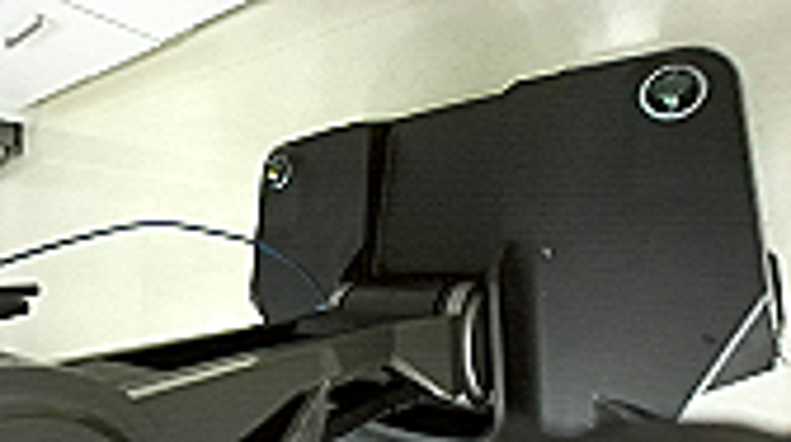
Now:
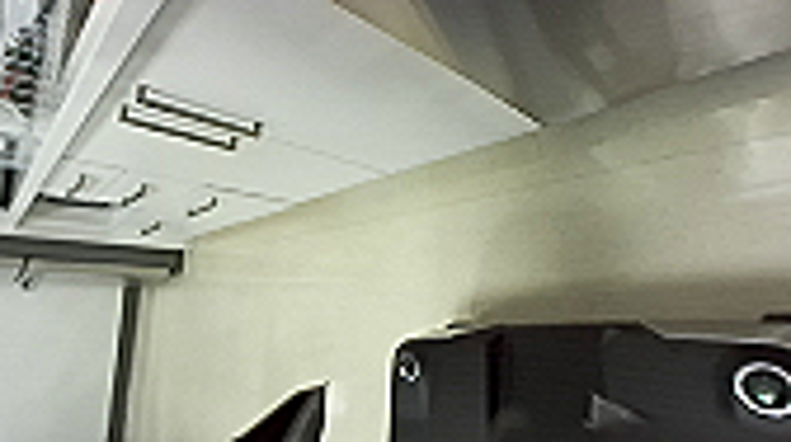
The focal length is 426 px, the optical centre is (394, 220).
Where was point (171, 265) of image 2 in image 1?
[6, 143]
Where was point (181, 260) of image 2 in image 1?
[19, 138]
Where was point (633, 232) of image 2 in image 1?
[536, 33]
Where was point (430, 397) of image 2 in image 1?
[302, 198]
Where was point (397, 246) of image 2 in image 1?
[280, 86]
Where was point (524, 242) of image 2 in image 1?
[422, 59]
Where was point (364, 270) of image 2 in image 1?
[242, 119]
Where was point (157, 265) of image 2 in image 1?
out of view
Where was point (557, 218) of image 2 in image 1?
[459, 28]
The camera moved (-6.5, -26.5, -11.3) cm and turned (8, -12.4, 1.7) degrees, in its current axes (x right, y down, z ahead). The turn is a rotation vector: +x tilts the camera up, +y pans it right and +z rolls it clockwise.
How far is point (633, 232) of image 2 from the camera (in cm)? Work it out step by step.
In image 1: (536, 33)
Lens distortion: small
With the camera's turn undone = (536, 33) rotated by (-8, 12.4, -1.7) degrees = (632, 80)
Shift in y = 80 − 232 = -152 px
Pixels from centre = 80 − 220 = -140 px
Depth = (focal length × move down − pixels from centre × move ahead) ÷ shift = (426 × (-26.5) − (-140) × (-11.3)) ÷ (-152) = (-11289 − 1582) ÷ (-152) = -12871 ÷ (-152) = 84.7 cm
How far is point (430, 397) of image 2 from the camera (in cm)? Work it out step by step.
In image 1: (302, 198)
Lens distortion: small
With the camera's turn undone = (302, 198) rotated by (-8, 12.4, -1.7) degrees = (396, 259)
Shift in y = 259 − 397 = -138 px
Pixels from centre = 259 − 220 = 39 px
Depth = (focal length × move down − pixels from centre × move ahead) ÷ shift = (426 × (-26.5) − 39 × (-11.3)) ÷ (-138) = (-11289 − (-440.7)) ÷ (-138) = -10848.3 ÷ (-138) = 78.6 cm
